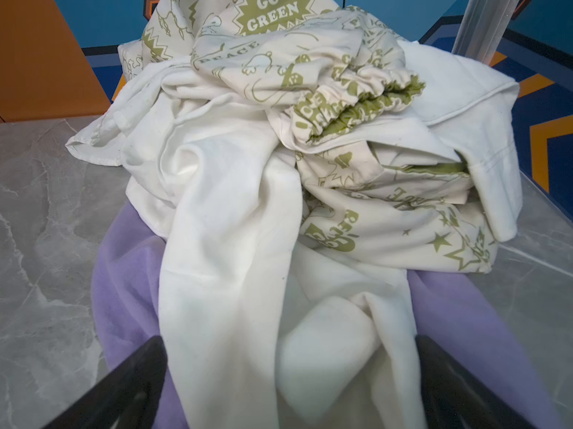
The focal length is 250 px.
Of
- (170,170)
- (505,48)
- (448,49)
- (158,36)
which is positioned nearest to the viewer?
(170,170)

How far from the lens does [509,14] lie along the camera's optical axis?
0.317m

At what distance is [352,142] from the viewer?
0.141 meters

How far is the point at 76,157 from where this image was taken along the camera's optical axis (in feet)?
1.044

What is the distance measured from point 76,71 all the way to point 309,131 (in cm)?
45.8

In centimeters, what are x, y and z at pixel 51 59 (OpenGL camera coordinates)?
(-36.1, 22.3, -37.5)

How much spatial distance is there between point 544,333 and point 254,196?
20.1 centimetres

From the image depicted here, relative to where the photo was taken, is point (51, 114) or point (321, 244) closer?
point (321, 244)

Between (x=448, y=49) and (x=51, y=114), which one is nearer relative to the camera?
(x=448, y=49)

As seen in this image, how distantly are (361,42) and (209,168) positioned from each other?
0.127 m

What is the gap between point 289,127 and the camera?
5.94 inches

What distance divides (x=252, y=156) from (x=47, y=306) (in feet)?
0.640

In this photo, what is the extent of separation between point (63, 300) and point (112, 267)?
6.5 cm

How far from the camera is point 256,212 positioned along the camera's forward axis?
14.4 centimetres

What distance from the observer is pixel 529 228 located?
208 mm

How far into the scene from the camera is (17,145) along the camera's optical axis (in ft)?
1.146

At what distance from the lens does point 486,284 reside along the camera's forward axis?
181 mm

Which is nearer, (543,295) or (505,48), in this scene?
(543,295)

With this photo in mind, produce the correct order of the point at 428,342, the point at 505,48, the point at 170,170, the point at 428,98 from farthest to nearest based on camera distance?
the point at 505,48 → the point at 428,98 → the point at 170,170 → the point at 428,342

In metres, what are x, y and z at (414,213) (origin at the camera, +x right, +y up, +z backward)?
(0.076, 0.001, -0.146)

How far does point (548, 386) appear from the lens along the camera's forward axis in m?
0.142

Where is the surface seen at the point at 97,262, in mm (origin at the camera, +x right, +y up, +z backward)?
(-141, -33, -187)

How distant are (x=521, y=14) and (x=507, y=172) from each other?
0.274 meters
